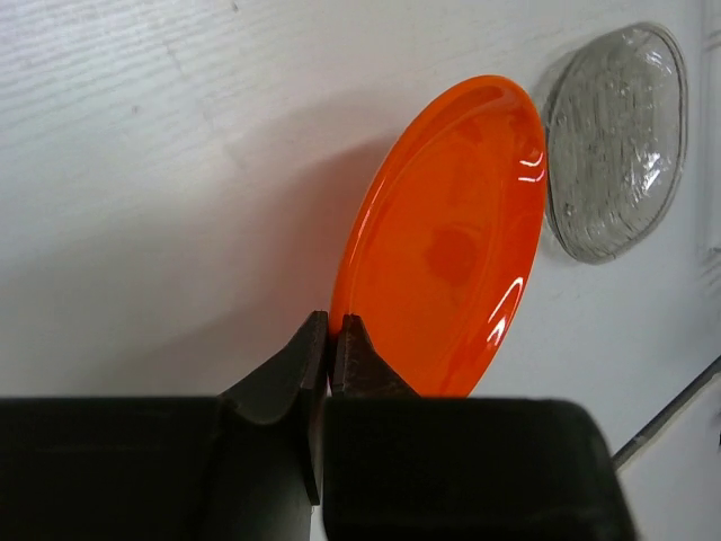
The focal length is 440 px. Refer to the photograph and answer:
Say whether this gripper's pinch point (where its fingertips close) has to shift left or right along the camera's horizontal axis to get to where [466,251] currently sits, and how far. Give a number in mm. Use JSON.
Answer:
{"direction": "right", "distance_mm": 58}

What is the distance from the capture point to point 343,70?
0.681 feet

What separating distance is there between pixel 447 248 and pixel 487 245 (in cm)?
2.9

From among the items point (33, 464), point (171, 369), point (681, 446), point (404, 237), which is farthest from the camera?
point (681, 446)

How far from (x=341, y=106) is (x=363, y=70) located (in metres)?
0.021

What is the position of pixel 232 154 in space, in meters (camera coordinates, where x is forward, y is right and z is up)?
(0.193, -0.052, 0.052)

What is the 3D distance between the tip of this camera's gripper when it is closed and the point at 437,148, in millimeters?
75

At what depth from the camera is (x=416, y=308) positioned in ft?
0.627

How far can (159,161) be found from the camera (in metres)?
0.179

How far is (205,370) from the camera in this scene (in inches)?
8.23

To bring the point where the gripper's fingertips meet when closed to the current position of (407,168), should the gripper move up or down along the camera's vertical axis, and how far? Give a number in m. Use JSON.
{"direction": "up", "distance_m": 0.054}

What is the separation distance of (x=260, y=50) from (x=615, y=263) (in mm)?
310

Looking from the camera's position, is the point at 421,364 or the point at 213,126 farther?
the point at 421,364

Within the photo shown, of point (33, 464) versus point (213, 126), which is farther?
point (213, 126)

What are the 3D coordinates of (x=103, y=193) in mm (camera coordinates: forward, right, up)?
(173, -98, 32)

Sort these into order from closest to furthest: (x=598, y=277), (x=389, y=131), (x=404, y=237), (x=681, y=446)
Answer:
(x=404, y=237) → (x=389, y=131) → (x=598, y=277) → (x=681, y=446)

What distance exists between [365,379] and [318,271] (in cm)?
14.0

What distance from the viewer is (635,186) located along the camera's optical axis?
0.321 meters

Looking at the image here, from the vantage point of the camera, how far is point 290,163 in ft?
0.675

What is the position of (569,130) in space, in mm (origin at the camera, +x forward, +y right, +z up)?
(277, 138, 91)

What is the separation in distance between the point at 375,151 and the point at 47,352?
0.171 metres

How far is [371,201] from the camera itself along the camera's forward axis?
0.418 feet

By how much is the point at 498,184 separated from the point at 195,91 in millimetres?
136

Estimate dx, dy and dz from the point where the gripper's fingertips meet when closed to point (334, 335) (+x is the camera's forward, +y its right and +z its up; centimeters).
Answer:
(-2.0, 0.0, -0.1)

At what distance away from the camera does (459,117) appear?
0.518 feet

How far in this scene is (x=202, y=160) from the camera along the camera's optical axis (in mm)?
187

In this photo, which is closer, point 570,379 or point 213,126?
point 213,126
